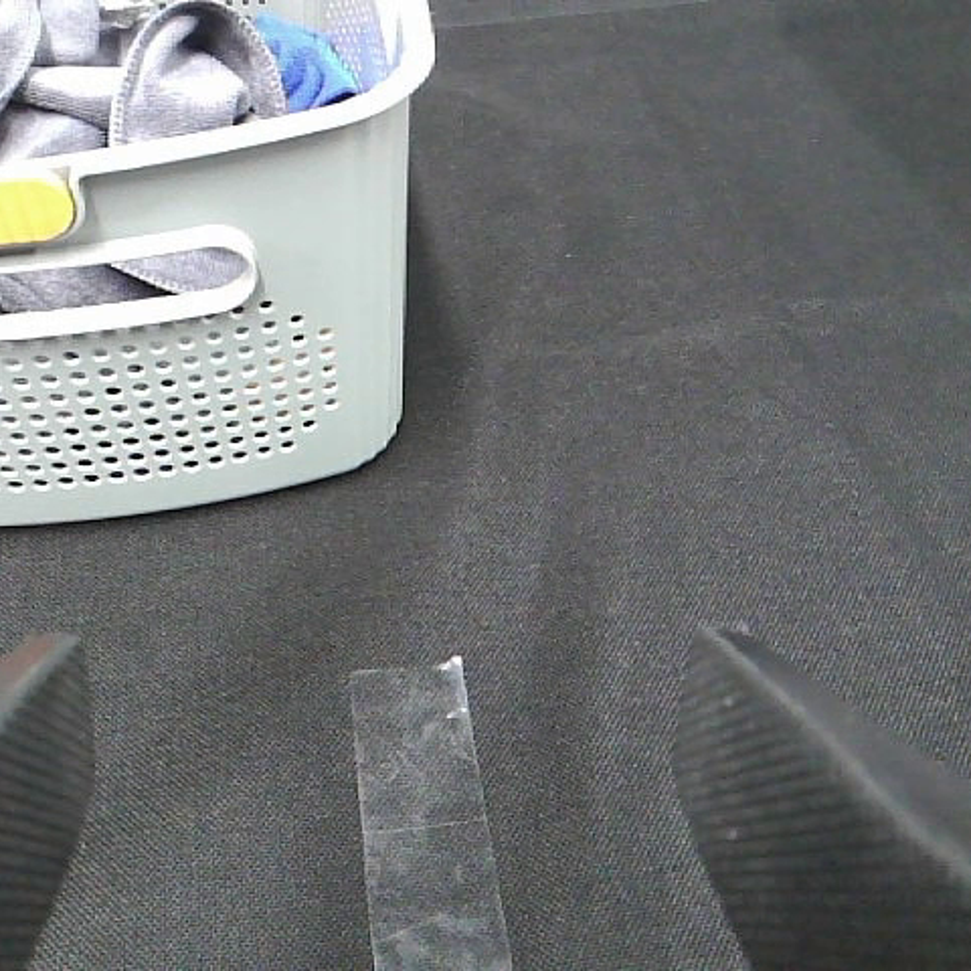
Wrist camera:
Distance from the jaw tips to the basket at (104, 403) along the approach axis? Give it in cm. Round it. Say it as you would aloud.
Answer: Twenty-six centimetres.
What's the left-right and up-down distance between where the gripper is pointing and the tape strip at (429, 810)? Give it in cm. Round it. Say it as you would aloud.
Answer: Right: two centimetres, then down: eighteen centimetres.
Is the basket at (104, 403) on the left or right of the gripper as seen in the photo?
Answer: Left.
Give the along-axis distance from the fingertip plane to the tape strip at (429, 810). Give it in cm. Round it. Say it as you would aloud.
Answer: Eighteen centimetres.
